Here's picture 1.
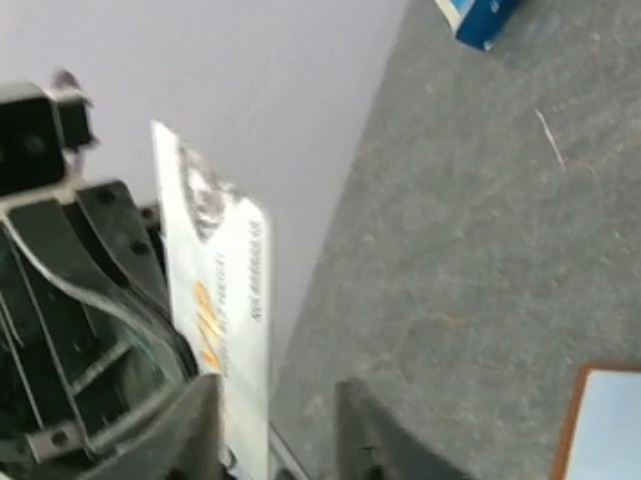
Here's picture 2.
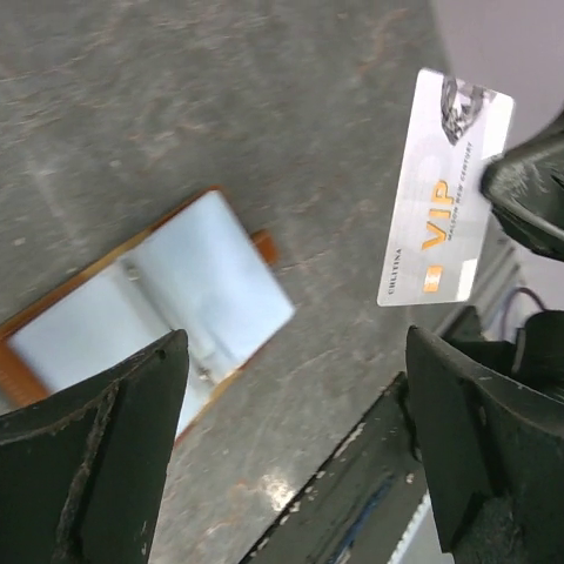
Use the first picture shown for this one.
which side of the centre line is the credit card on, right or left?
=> Left.
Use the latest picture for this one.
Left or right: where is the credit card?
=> Right.
